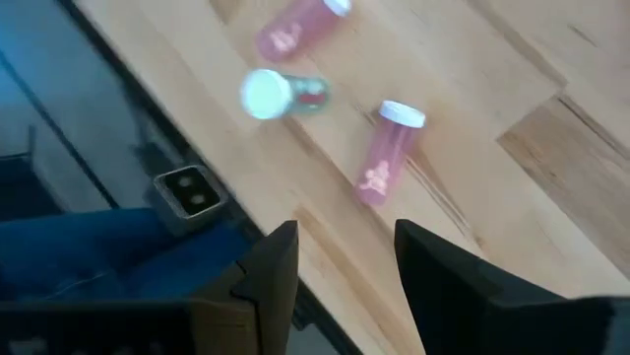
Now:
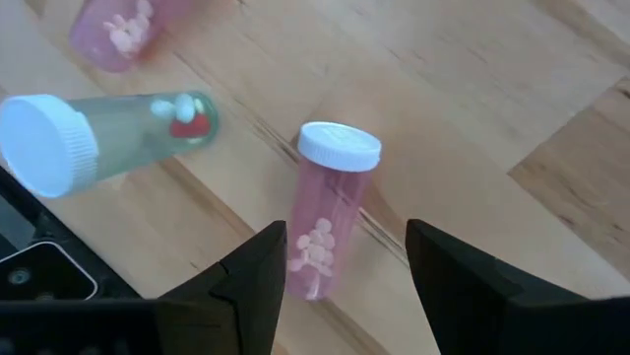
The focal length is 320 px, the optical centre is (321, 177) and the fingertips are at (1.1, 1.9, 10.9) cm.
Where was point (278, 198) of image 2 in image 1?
[357, 147]
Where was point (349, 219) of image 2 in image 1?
[399, 162]
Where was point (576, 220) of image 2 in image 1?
[532, 170]
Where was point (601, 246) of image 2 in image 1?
[546, 187]
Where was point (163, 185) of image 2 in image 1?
[282, 136]
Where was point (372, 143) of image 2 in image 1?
[420, 114]
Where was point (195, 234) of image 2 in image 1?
[297, 170]
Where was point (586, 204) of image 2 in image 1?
[537, 161]
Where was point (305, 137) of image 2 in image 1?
[384, 105]
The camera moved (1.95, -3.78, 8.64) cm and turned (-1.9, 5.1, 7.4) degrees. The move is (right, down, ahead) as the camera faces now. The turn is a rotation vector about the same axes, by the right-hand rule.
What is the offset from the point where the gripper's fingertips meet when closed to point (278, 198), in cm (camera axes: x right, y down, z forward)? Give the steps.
Same point in image 1: (357, 147)
Lens distortion: small
Without the rotation = (357, 147) rotated by (1.9, -5.1, -7.4) degrees = (324, 134)
Shift in y = 134 - 198 = -64 px
Pixels from centre = 134 - 177 = -43 px
Depth = (focal length * move down - pixels from centre * move ahead) / shift = (320 * (-3.78) - (-43) * 8.64) / (-64) = (-1209.6 - (-371.52)) / (-64) = -838.08 / (-64) = 13.1 cm
Right of the camera = (x - centre x) * depth / focal length = (278 - 321) * 13.1 / 320 = -1.8 cm
Down from the camera = (y - centre y) * depth / focal length = (198 - 177) * 13.1 / 320 = 0.9 cm
Offset = (right, down, depth) - fingertips = (-1.8, 0.9, 13.1) - (1.1, 1.9, 10.9) = (-2.9, -1.0, 2.2) cm
If I closed now, would that point be between the fingertips? no
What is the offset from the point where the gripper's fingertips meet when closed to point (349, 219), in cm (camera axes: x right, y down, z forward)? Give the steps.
Same point in image 1: (399, 162)
Lens distortion: small
Without the rotation = (399, 162) rotated by (1.9, -5.1, -7.4) degrees = (366, 144)
Shift in y = 144 - 219 = -75 px
Pixels from centre = 144 - 177 = -33 px
Depth = (focal length * move down - pixels from centre * move ahead) / shift = (320 * (-3.78) - (-33) * 8.64) / (-75) = (-1209.6 - (-285.12)) / (-75) = -924.48 / (-75) = 12.3 cm
Right of the camera = (x - centre x) * depth / focal length = (349 - 321) * 12.3 / 320 = 1.1 cm
Down from the camera = (y - centre y) * depth / focal length = (219 - 177) * 12.3 / 320 = 1.6 cm
Offset = (right, down, depth) - fingertips = (1.1, 1.6, 12.3) - (1.1, 1.9, 10.9) = (0.0, -0.3, 1.4) cm
If I closed now, would that point be between the fingertips? maybe
